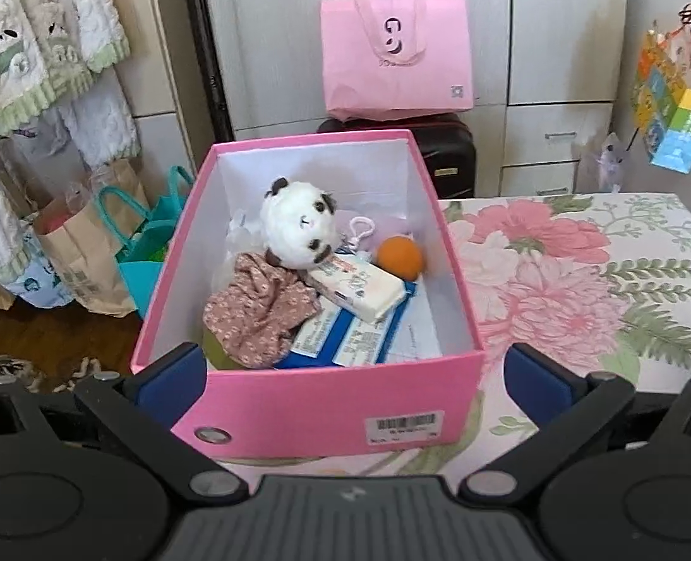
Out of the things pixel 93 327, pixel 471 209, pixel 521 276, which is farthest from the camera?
pixel 93 327

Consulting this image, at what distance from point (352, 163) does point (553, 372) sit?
396 millimetres

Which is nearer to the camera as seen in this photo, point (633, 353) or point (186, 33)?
point (633, 353)

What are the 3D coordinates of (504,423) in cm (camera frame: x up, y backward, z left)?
(-11.0, -33.2, -12.0)

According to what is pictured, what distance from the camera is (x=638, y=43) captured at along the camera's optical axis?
92.8cm

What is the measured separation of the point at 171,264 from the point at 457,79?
0.793 m

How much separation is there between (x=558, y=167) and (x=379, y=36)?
2.251 feet

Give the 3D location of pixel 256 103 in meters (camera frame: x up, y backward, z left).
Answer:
(0.424, -1.066, 0.215)

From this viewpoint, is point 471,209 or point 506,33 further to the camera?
point 506,33

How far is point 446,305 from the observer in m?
0.335

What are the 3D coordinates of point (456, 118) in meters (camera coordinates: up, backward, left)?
(0.369, -1.020, -0.257)

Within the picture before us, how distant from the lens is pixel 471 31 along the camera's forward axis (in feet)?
3.195

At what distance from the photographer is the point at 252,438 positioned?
302 mm

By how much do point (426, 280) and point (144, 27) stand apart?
1042 millimetres

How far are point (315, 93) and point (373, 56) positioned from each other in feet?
0.684

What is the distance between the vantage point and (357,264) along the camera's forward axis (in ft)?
1.349

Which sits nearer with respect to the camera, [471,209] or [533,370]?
[533,370]

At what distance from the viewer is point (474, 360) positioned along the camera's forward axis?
0.823ft

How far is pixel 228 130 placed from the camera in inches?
46.86

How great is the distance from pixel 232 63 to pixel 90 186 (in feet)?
1.595

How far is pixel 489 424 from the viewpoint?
1.093ft

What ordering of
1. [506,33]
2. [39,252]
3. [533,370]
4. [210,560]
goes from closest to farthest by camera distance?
[210,560], [533,370], [506,33], [39,252]

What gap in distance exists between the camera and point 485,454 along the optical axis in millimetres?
315
